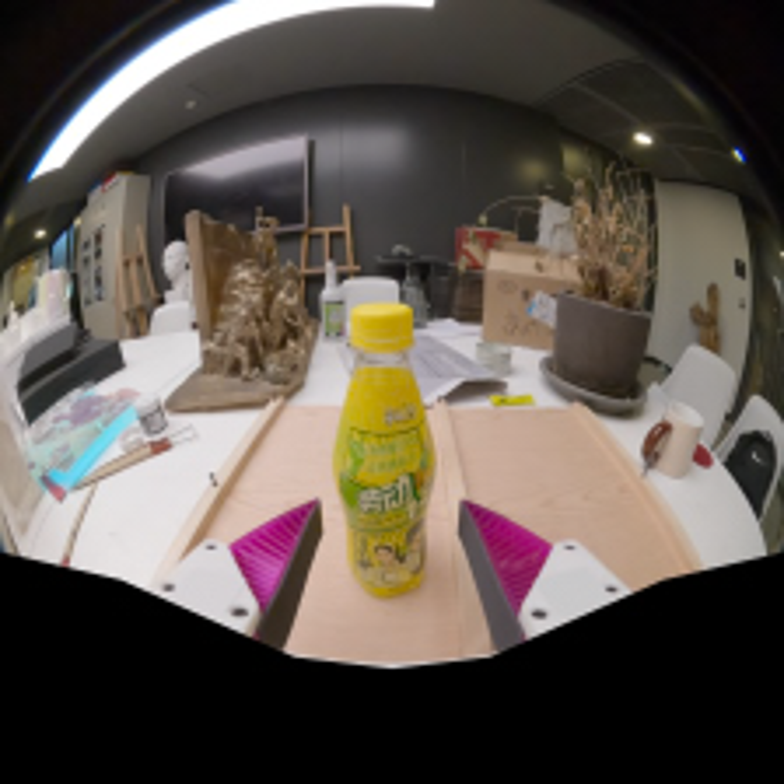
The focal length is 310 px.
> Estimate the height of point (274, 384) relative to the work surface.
34 millimeters
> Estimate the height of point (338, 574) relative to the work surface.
0 millimeters
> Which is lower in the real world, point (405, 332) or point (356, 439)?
point (356, 439)
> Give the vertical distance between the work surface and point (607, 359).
102 millimeters
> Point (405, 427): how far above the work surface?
168 millimeters
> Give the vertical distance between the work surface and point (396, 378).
192 millimeters
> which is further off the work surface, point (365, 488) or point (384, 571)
point (365, 488)
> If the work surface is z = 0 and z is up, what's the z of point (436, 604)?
0 millimeters
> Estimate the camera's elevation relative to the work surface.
252 millimeters
